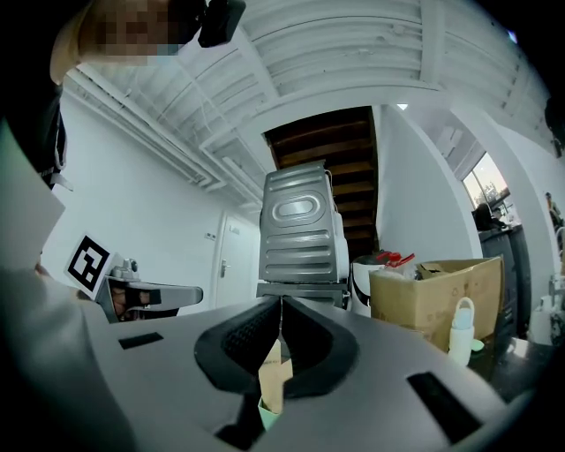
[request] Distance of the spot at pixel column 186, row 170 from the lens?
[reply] Approx. 5.2 feet.
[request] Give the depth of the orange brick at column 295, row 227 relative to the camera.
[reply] I can't tell, because I don't see any orange brick.
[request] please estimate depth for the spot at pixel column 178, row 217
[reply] Approx. 5.2 feet.
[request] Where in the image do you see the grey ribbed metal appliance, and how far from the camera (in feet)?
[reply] column 301, row 229, 2.6 feet
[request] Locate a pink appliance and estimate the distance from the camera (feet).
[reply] I can't see the pink appliance here.
